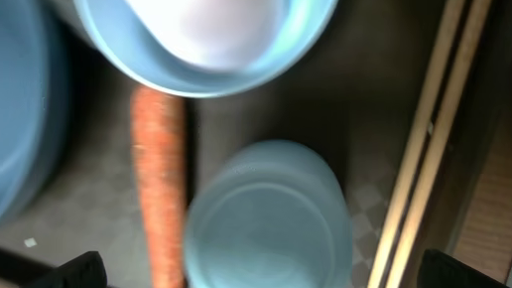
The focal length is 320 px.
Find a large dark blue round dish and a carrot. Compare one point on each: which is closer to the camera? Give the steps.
Large dark blue round dish: at (4, 88), depth ≈ 19.9 cm
Carrot: at (156, 106), depth ≈ 16.5 cm
Compare the depths: 16.5 < 19.9
Closer: carrot
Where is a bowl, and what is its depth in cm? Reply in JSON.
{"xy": [121, 37], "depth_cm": 15.2}
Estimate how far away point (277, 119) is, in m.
0.185
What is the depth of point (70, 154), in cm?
19.8
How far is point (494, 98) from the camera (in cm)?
17.2
